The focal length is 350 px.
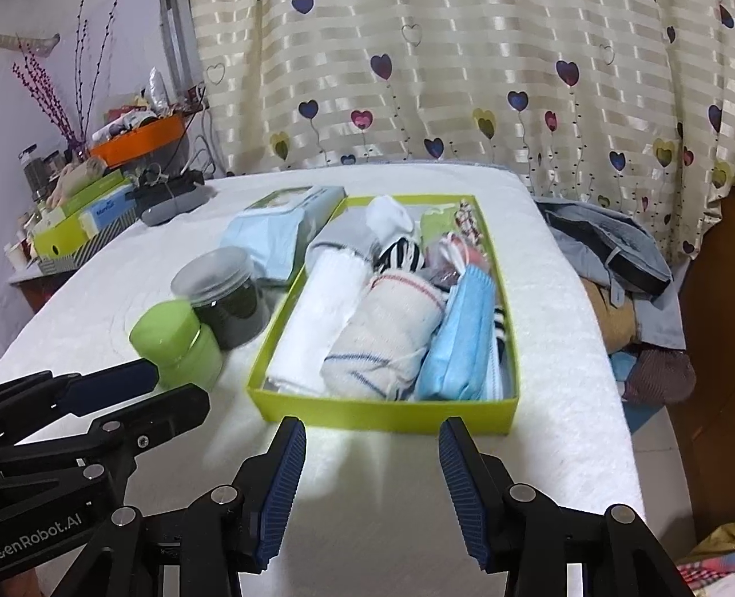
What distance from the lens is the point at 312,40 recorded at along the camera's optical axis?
2.055 feet

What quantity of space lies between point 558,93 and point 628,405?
0.708m

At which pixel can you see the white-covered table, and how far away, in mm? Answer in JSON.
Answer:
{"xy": [560, 321], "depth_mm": 244}

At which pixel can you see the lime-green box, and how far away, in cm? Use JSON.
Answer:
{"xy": [383, 412], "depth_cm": 17.3}

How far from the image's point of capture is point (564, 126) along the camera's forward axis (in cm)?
66.6

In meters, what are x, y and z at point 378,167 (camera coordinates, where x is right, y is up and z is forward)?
(0.019, 0.233, 0.598)

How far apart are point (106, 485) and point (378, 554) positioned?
0.409ft

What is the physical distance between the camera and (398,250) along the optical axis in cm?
27.2

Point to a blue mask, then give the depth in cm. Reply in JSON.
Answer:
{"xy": [463, 338], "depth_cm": 17.4}

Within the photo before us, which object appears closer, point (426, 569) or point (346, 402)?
point (426, 569)

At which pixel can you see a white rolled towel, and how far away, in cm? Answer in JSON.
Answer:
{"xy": [314, 315], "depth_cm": 21.9}

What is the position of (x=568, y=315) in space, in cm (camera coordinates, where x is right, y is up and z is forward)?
(15.9, -1.0, 24.7)

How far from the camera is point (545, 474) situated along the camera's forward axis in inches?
5.95

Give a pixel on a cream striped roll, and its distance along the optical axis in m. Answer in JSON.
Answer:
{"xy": [383, 335], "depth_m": 0.174}

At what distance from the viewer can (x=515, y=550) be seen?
0.056 meters

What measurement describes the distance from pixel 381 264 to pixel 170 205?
499 mm

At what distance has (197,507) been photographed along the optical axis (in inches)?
2.52

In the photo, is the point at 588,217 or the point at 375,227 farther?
the point at 588,217

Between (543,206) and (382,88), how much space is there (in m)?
0.442

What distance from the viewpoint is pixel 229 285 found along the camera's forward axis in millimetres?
240

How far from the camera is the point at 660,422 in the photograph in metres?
0.773

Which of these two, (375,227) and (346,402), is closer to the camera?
(346,402)
